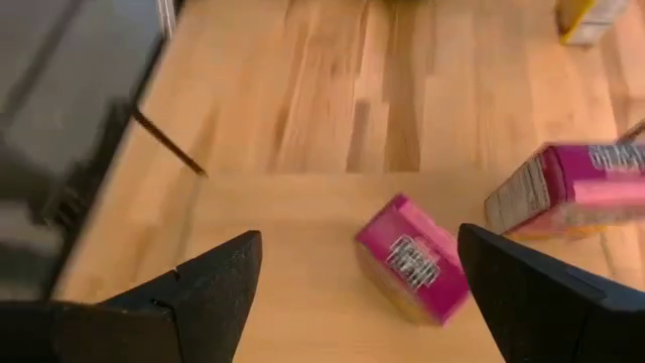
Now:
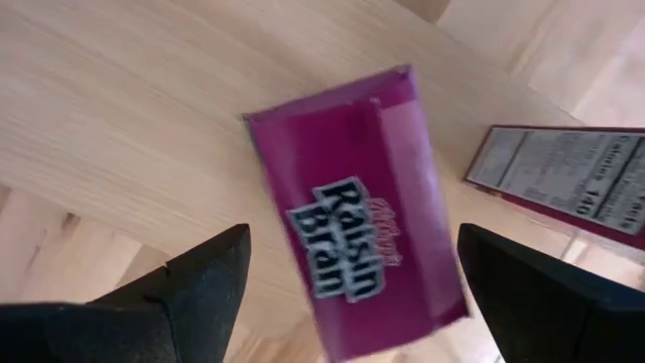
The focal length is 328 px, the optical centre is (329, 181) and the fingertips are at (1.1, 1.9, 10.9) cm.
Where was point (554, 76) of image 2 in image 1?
[508, 153]
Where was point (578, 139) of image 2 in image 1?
[513, 182]
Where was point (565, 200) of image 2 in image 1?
[526, 212]
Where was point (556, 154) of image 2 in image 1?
[512, 195]
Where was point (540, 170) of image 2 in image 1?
[512, 207]
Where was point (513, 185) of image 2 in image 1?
[507, 223]
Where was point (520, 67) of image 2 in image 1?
[484, 162]
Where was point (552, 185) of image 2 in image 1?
[519, 210]
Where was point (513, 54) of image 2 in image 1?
[476, 158]
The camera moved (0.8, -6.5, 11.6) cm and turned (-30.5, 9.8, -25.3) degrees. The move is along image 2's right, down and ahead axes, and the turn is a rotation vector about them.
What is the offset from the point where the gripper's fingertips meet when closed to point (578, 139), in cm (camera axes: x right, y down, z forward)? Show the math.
In image 1: (513, 182)
Lens distortion: small
With the camera's turn undone = (513, 182) rotated by (30.5, -9.8, 25.3) degrees = (478, 77)
Disparity in x = 478 − 578 = -100 px
Pixels from centre = 478 − 329 = 149 px
Depth = (focal length × move right − pixels from centre × move ahead) ÷ disparity = (328 × 0.8 − 149 × 11.6) ÷ (-100) = (262.4 − 1728.4) ÷ (-100) = -1466 ÷ (-100) = 14.7 cm
Right of the camera = (x − centre x) × depth ÷ focal length = (578 − 329) × 14.7 ÷ 328 = 11.2 cm
Down from the camera = (y − centre y) × depth ÷ focal length = (139 − 181) × 14.7 ÷ 328 = -1.9 cm
From the fingertips = (right, down, depth) − fingertips = (11.2, -1.9, 14.7) − (1.1, 1.9, 10.9) = (10.1, -3.8, 3.8) cm
Would closing now pinch that exact spot? no
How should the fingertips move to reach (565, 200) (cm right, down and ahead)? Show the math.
In image 1: (526, 212)
Lens distortion: small
With the camera's turn undone = (526, 212) rotated by (30.5, -9.8, 25.3) degrees = (469, 108)
Disparity in x = 469 − 565 = -96 px
Pixels from centre = 469 − 329 = 140 px
Depth = (focal length × move right − pixels from centre × move ahead) ÷ disparity = (328 × 0.8 − 140 × 11.6) ÷ (-96) = (262.4 − 1624) ÷ (-96) = -1361.6 ÷ (-96) = 14.2 cm
Right of the camera ≈ 10.4 cm
Down from the camera ≈ 0.8 cm
From the fingertips = (right, down, depth) − fingertips = (10.4, 0.8, 14.2) − (1.1, 1.9, 10.9) = (9.3, -1.1, 3.3) cm
Would closing now pinch that exact spot? no
